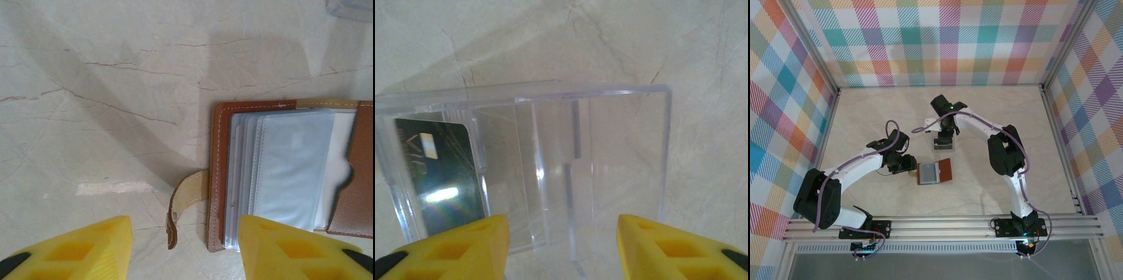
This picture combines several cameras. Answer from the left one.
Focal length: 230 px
Give the along-axis distance from the fingertip plane to the pale card at (338, 153). Use a full sentence.
Ignoring sideways offset, the pale card at (338, 153) is ahead of the fingertips along the tool axis by 7.0 cm.
Determine the left-right offset of the pale card at (338, 153) from the fingertips. Use a full sentence.
The left/right gap between the gripper fingers and the pale card at (338, 153) measures 10.8 cm right.
